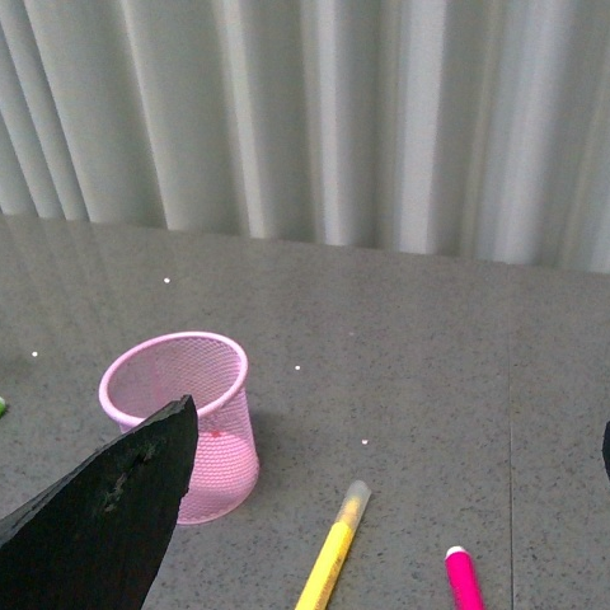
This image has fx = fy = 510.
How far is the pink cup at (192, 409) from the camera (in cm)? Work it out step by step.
Real span ≈ 12.5 cm
Edge pixels: (148, 341), (248, 494)
Apparent span = √((248 − 148)² + (494 − 341)²) = 183 px
Depth = focal length × real span ÷ apparent span = 510 × 12.5 ÷ 183 = 34.8 cm
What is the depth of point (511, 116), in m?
0.593
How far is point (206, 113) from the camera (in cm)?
67.5
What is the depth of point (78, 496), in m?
0.071
